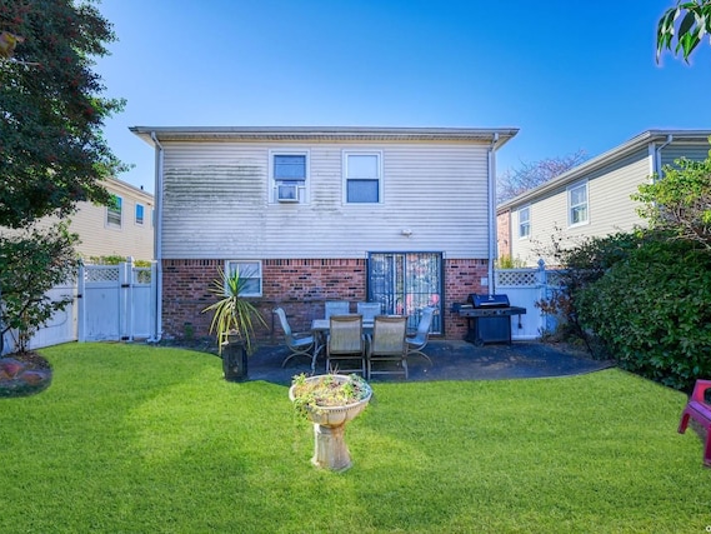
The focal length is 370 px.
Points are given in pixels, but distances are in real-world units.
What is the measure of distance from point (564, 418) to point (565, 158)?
90.0ft

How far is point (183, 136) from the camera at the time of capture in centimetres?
948

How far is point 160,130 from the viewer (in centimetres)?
928

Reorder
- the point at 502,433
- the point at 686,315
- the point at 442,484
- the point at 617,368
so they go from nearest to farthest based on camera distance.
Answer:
the point at 442,484, the point at 502,433, the point at 686,315, the point at 617,368

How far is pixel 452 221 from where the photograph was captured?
9759 mm

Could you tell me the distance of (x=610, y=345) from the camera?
22.7 feet

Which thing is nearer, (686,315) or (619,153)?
(686,315)

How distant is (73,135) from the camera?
7510 millimetres

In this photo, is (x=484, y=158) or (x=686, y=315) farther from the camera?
(x=484, y=158)

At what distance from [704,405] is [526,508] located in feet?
7.41

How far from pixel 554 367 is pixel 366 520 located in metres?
5.62

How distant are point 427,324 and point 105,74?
31.0ft

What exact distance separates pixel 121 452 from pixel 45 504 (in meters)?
0.86

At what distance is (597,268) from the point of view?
8257mm

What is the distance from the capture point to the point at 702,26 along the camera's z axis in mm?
1910

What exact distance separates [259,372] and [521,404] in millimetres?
4375

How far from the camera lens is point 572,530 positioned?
2608mm

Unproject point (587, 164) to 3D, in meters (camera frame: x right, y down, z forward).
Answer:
(7.53, -3.32, 12.00)

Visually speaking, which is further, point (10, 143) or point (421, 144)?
point (421, 144)

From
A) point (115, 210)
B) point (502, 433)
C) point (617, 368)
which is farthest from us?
point (115, 210)

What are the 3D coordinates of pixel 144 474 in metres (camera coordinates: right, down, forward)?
(-1.90, 1.87, 3.38)

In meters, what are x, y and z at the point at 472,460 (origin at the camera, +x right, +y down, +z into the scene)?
(1.13, 1.86, 3.57)

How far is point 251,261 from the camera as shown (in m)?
9.70
